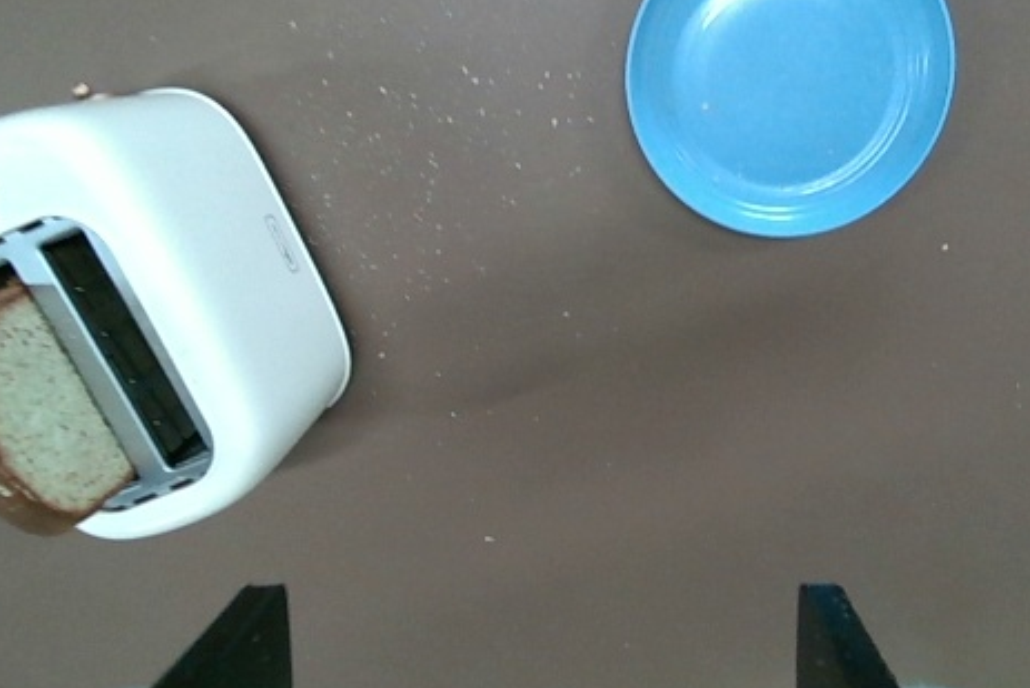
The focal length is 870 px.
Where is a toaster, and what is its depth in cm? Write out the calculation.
Location: (136, 210)
Edge pixels: (21, 112), (238, 498)
Span in the image = sqrt((238 - 21)^2 + (498 - 112)^2) = 443 px
Physical span: about 21.4 cm
Depth = focal length * physical span / span in the image = 870 * 21.4 / 443 = 42.0 cm
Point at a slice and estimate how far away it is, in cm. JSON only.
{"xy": [3, 401], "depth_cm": 37.7}
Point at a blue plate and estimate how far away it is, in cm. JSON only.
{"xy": [788, 76], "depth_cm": 53.4}
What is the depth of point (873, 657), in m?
0.122
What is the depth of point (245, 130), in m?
0.554
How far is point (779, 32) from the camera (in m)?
0.527
